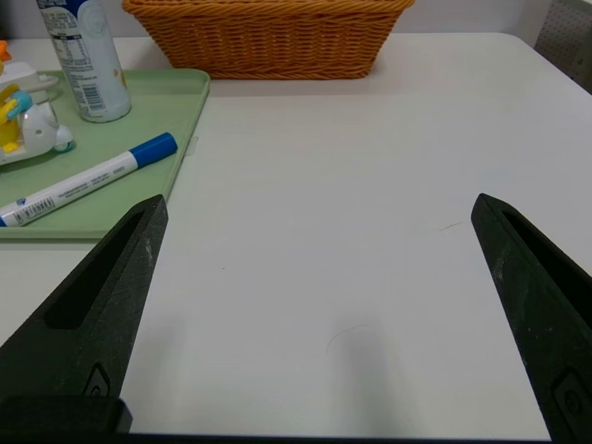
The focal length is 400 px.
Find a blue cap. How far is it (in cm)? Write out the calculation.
Pixel: (158, 148)
Endpoints: (136, 159), (174, 140)
Span in pixels = √((174 − 136)² + (159 − 140)²) = 42 px
True span ≈ 3.5 cm
Distance = focal length × true span ÷ span in pixels = 400 × 3.5 ÷ 42 = 33.3 cm
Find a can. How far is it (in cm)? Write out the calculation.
Pixel: (76, 22)
Endpoints: (61, 65), (113, 45)
Span in pixels = √((113 − 61)² + (65 − 45)²) = 56 px
True span ≈ 4.8 cm
Distance = focal length × true span ÷ span in pixels = 400 × 4.8 ÷ 56 = 34.3 cm
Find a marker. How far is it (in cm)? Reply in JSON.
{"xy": [49, 199], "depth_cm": 27.8}
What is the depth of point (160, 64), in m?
0.497
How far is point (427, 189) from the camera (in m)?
0.299
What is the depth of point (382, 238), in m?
0.262
